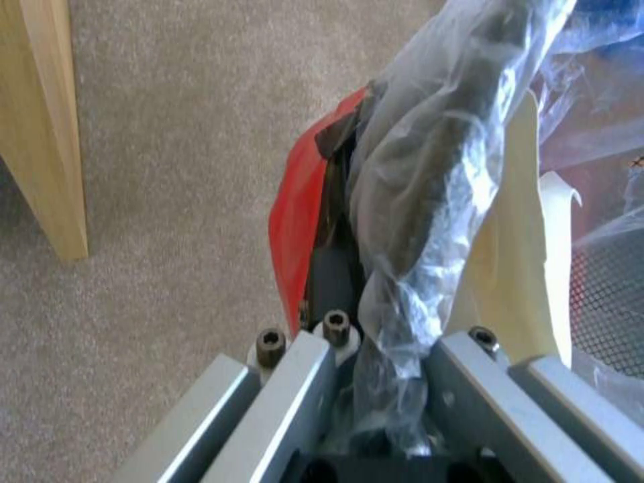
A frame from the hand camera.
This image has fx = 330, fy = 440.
1. What's the depth to the spot at 239,134?
Roughly 17.0 in.
2. Give the range difference of the spot at 312,48 relative to the spot at 80,259.
Around 8.6 in, I think.
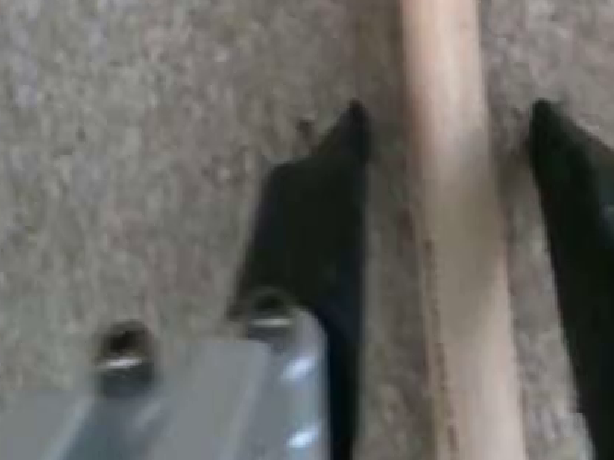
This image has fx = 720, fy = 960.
3. What's the depth to the spot at 90,321?
Roughly 5.4 in.
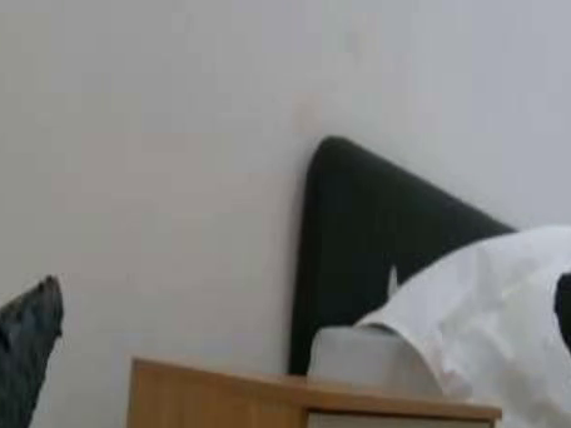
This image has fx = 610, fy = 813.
4. What's the depth to the spot at 498,182?
Roughly 67.1 in.
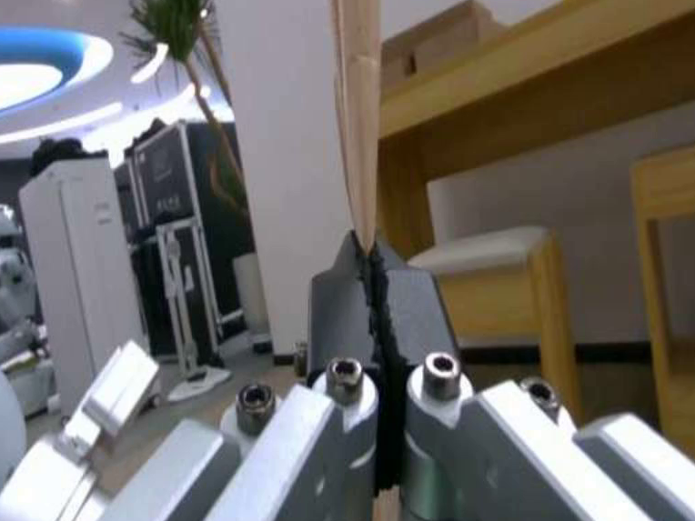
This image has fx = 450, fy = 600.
5. What's the depth to the spot at 2,274?
Roughly 98.0 in.
